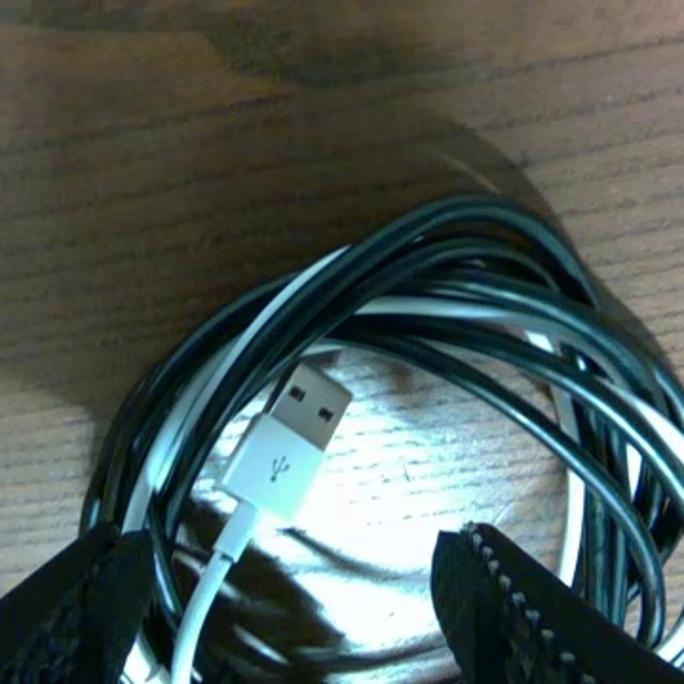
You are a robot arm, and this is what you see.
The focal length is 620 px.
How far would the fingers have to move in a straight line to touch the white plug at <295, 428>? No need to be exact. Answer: It measures 0.02m.
